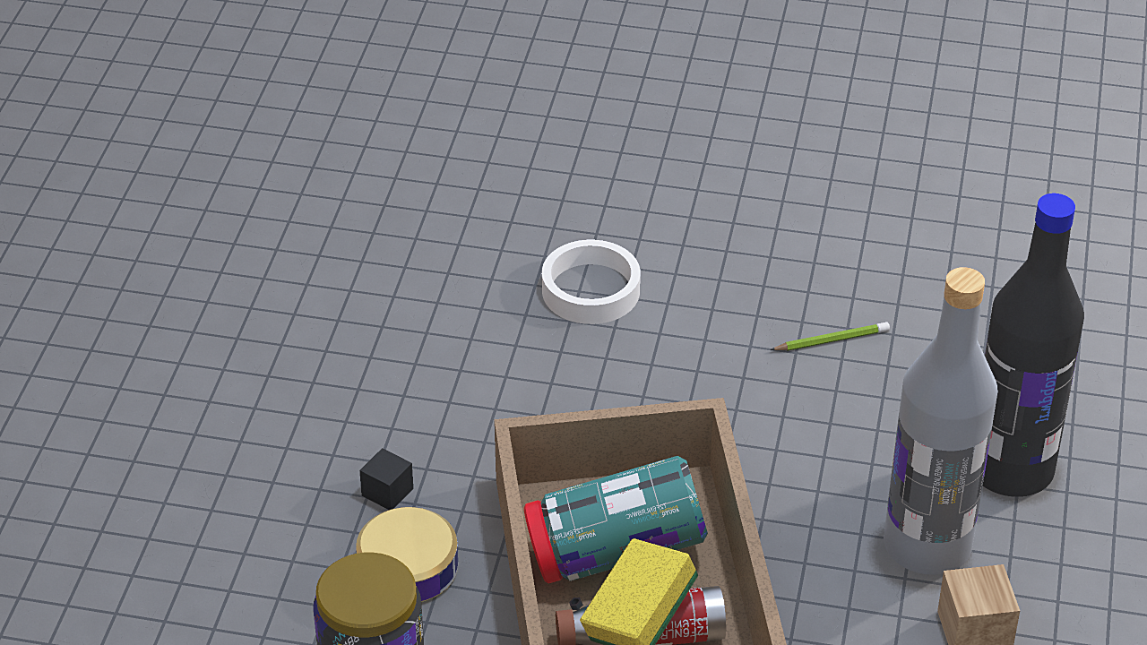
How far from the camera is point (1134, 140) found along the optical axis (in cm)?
255.4

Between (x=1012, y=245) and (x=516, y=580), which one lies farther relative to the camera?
(x=1012, y=245)

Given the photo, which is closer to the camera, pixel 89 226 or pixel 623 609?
pixel 623 609

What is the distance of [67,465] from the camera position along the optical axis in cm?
221.8

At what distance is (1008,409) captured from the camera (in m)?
2.12

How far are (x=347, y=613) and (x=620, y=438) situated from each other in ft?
1.16

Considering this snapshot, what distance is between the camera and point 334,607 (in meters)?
1.93

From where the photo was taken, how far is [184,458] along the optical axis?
222.4cm

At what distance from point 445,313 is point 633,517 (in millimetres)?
385

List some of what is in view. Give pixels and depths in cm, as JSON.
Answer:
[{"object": "pencil", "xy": [833, 337], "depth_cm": 232.9}, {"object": "can", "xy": [415, 546], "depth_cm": 210.1}]

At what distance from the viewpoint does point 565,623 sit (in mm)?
2034

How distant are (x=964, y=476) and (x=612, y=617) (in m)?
0.31

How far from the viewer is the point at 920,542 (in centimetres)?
210.0

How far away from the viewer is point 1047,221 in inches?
79.09

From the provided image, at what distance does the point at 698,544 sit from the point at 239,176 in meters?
0.67

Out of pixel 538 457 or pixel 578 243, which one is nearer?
pixel 538 457

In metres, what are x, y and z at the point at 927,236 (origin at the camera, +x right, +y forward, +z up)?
(0.345, 2.445, 0.084)

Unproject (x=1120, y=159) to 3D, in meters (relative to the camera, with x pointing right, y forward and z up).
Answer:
(0.552, 2.531, 0.164)
